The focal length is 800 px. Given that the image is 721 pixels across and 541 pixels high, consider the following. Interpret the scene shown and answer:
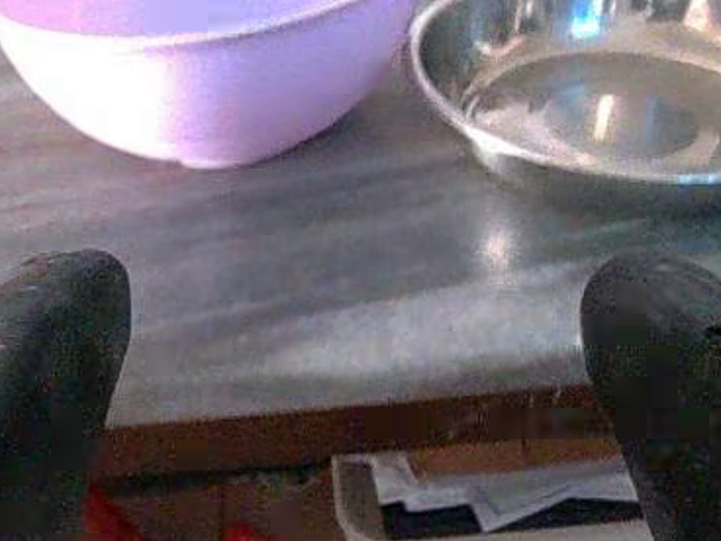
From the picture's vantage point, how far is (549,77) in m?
0.269

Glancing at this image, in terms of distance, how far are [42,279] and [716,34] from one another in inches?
10.03

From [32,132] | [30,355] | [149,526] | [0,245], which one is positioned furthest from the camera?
[149,526]

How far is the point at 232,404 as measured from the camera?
198mm

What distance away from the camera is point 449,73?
0.257m

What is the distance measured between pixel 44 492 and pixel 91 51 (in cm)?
14.5

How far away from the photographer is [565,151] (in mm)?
244

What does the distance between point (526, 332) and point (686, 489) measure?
11.8 cm

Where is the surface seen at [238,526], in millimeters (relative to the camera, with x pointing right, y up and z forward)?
(-145, -301, 935)

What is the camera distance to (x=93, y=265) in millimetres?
92

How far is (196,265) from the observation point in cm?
22.1

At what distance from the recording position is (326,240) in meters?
0.226

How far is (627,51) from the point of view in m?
0.275

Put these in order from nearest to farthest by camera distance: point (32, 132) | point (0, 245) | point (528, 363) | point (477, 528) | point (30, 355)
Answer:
1. point (30, 355)
2. point (528, 363)
3. point (0, 245)
4. point (32, 132)
5. point (477, 528)

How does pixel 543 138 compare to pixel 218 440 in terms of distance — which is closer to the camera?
pixel 218 440

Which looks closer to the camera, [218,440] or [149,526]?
[218,440]

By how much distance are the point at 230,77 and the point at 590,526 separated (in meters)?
0.615

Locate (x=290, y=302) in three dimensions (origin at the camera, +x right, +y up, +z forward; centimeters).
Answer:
(-1.8, -0.8, 20.8)

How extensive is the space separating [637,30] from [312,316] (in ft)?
0.528

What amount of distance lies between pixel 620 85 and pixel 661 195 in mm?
79

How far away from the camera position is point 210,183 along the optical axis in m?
0.249

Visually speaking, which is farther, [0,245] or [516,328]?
[0,245]

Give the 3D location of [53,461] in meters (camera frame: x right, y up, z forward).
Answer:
(-0.029, -0.018, 0.075)
